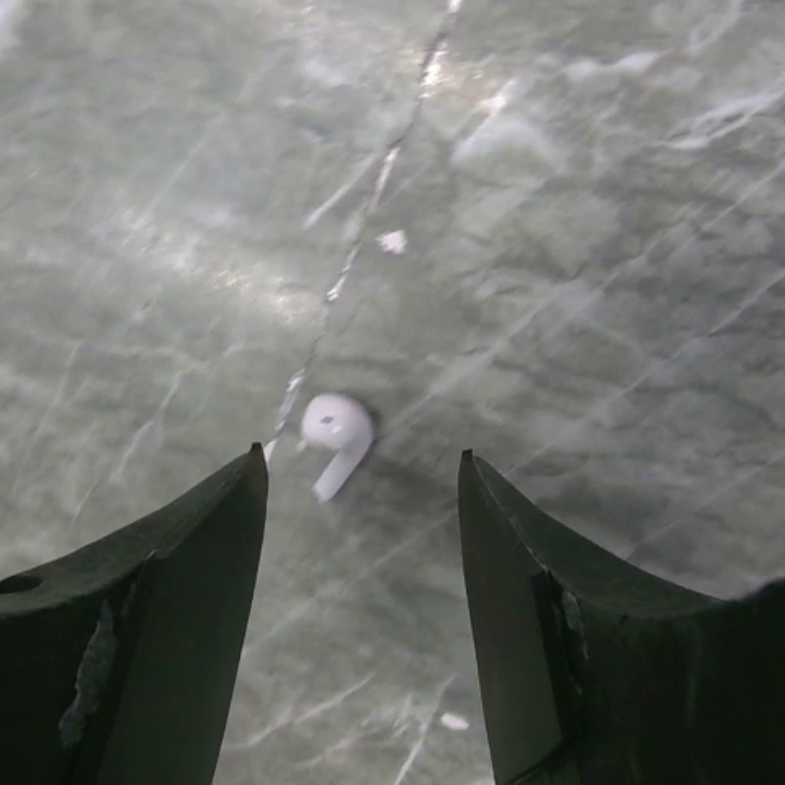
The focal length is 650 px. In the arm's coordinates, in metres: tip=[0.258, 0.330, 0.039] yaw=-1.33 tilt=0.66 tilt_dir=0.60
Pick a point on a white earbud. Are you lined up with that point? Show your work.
White earbud: at (336, 424)
Where the gripper would land if lowered vertically: (389, 433)
Gap right in the image: about -0.011 m
Gap up in the image: about 0.006 m
Image right, in the arm's axes = (cos(yaw), sin(yaw)) = (cos(-1.33), sin(-1.33)) = (0.238, -0.971)
Image up, in the arm's axes = (-sin(yaw), cos(yaw)) = (0.971, 0.238)
Move = gap right * image right + gap up * image up = -0.011 * (0.238, -0.971) + 0.006 * (0.971, 0.238) = (0.003, 0.012) m
Goal = tip + move = (0.258, 0.330) + (0.003, 0.012) = (0.261, 0.342) m
Length of the move = sqrt(0.003^2 + 0.012^2) = 0.012 m
Lined up (within 0.02 m)? 0.012 < 0.02, so yes
